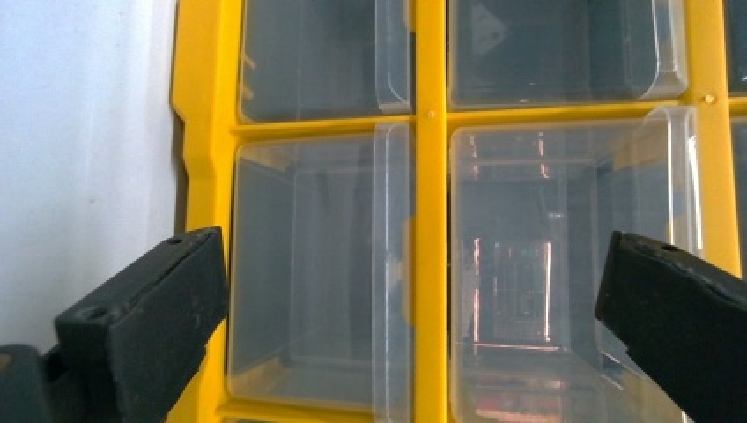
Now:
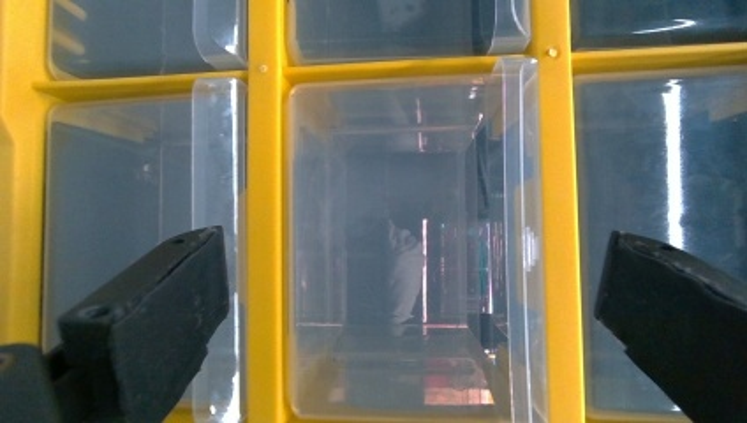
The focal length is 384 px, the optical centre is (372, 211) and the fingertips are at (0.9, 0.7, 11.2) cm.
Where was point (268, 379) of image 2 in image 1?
[436, 392]
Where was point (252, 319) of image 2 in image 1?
[421, 336]
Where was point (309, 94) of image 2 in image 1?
[469, 135]
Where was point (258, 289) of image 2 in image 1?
[426, 308]
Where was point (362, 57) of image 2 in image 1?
[517, 103]
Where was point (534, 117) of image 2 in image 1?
[695, 157]
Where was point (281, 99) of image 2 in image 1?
[446, 140]
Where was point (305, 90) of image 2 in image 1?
[466, 132]
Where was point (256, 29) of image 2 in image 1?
[424, 80]
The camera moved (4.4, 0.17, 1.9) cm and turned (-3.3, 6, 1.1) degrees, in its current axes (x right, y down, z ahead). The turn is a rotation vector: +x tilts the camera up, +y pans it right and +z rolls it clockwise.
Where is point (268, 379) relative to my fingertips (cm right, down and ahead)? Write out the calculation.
Same point in image 1: (436, 392)
Lens distortion: small
Corrected for the turn = (436, 392) rotated by (3.3, -6, -1.1) degrees = (397, 363)
Shift in x = 397 - 268 = 129 px
Pixels from centre = 397 - 372 = 25 px
Depth = (focal length × move right - pixels from centre × move ahead) / shift = (384 × 4.4 - 25 × 1.9) / 129 = (1689.6 - 47.5) / 129 = 1642.1 / 129 = 12.7 cm
Right of the camera = (x - centre x) × depth / focal length = (268 - 372) × 12.7 / 384 = -3.4 cm
Down from the camera = (y - centre y) × depth / focal length = (379 - 211) × 12.7 / 384 = 5.6 cm
From the fingertips = (right, down, depth) - fingertips = (-3.4, 5.6, 12.7) - (0.9, 0.7, 11.2) = (-4.3, 4.9, 1.5) cm
Would the fingertips close on that exact spot? no
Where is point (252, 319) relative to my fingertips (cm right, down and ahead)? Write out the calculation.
Same point in image 1: (421, 336)
Lens distortion: small
Corrected for the turn = (421, 336) rotated by (3.3, -6, -1.1) degrees = (382, 311)
Shift in x = 382 - 252 = 130 px
Pixels from centre = 382 - 372 = 10 px
Depth = (focal length × move right - pixels from centre × move ahead) / shift = (384 × 4.4 - 10 × 1.9) / 130 = (1689.6 - 19) / 130 = 1670.6 / 130 = 12.9 cm
Right of the camera = (x - centre x) × depth / focal length = (252 - 372) × 12.9 / 384 = -4.0 cm
Down from the camera = (y - centre y) × depth / focal length = (319 - 211) × 12.9 / 384 = 3.6 cm
From the fingertips = (right, down, depth) - fingertips = (-4.0, 3.6, 12.9) - (0.9, 0.7, 11.2) = (-4.9, 2.9, 1.7) cm
Would the fingertips close on that exact spot? no
